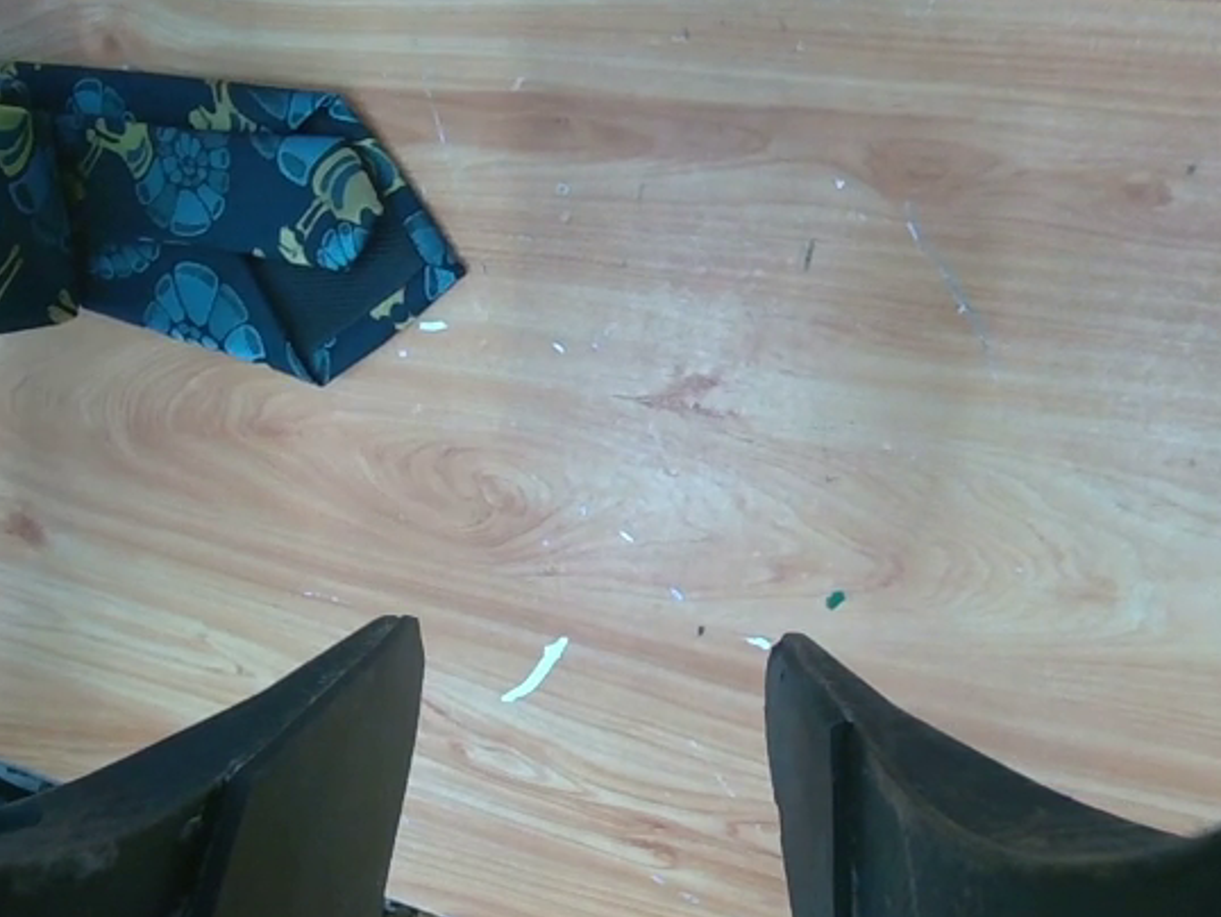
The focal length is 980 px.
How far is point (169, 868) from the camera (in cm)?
6.9
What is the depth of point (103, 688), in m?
0.37
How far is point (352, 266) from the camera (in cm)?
26.6
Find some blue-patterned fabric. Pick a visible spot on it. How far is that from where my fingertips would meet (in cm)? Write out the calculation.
Where the fingertips would meet: pixel (586, 641), depth ~ 14.9 cm
Blue-patterned fabric: pixel (3, 194), depth ~ 26.0 cm
Forward = object depth - fingertip depth = 26.0 - 14.9 = 11.1 cm
Right of the fingertips ~ -16.2 cm
Down from the fingertips ~ -10.7 cm
Straight-line distance = sqrt(forward**2 + right**2 + down**2) = sqrt(11.1**2 + (-16.2)**2 + (-10.7)**2) = 22.4 cm
